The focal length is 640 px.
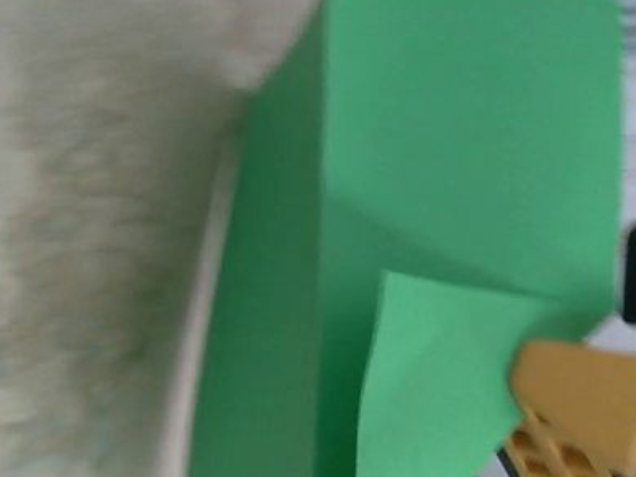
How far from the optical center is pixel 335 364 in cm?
16.6

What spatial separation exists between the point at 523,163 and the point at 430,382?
0.254 ft

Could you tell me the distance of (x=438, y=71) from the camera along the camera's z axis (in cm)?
19.8

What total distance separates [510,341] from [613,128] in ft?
0.271

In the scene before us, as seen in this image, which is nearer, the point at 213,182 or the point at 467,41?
the point at 467,41

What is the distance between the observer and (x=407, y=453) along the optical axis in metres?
0.160

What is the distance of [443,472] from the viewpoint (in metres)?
0.167

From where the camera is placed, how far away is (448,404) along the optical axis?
0.550 feet

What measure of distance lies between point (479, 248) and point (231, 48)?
14.0 centimetres

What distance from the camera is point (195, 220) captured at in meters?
0.250

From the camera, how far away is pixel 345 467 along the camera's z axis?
15.8 cm

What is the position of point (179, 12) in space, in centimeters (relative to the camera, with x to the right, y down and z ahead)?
(-5.1, -8.2, 23.7)

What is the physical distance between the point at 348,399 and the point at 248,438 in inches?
1.74

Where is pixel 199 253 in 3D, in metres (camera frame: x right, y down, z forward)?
(-0.048, 0.006, 0.254)

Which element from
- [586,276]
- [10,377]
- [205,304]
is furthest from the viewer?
[205,304]

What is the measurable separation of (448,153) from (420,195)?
0.054 ft

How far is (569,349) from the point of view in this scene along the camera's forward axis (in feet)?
0.588

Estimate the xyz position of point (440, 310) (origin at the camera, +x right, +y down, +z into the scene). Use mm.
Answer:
(31, 19, 165)

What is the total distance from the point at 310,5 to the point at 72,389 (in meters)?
0.228

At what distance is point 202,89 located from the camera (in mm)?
252

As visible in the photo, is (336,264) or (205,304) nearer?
(336,264)

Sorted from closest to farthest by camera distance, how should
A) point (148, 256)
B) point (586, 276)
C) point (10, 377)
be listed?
point (10, 377) → point (586, 276) → point (148, 256)

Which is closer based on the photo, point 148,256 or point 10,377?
point 10,377
